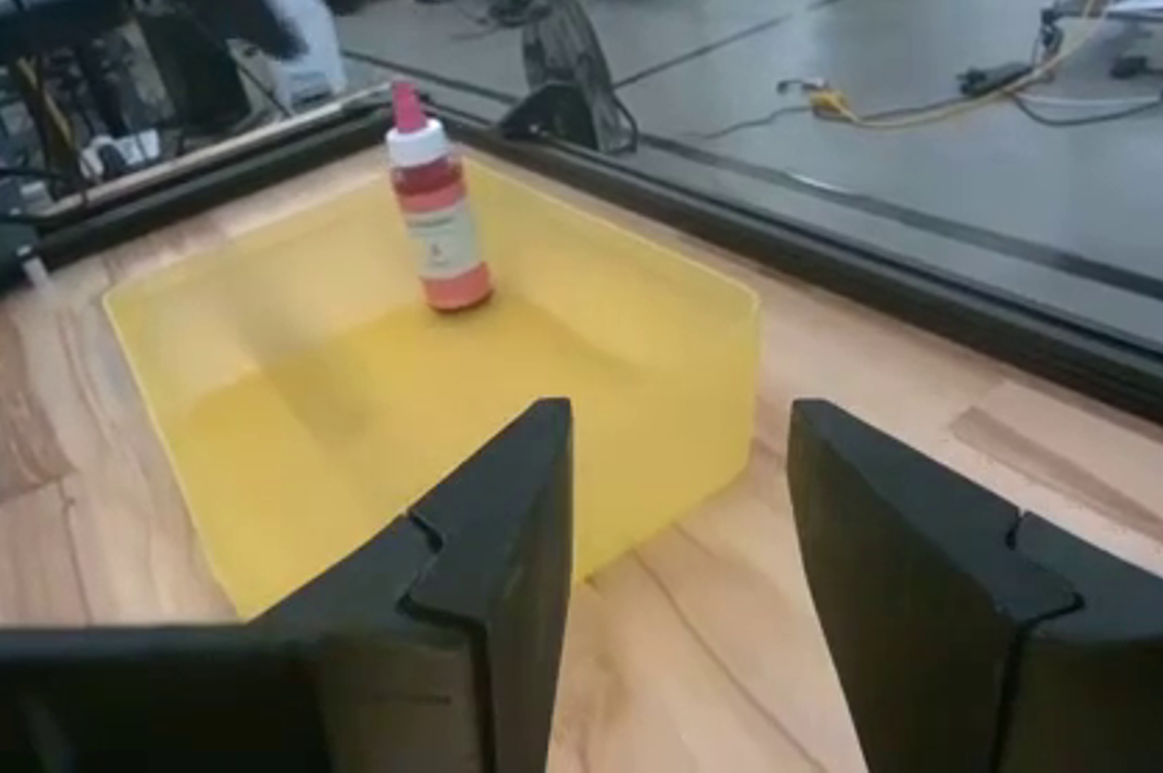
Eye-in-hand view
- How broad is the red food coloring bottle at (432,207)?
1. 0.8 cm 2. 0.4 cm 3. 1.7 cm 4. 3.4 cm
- 4
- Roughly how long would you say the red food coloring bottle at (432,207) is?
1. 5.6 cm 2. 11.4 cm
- 2
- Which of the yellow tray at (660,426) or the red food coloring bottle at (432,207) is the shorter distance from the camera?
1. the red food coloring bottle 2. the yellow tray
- 2
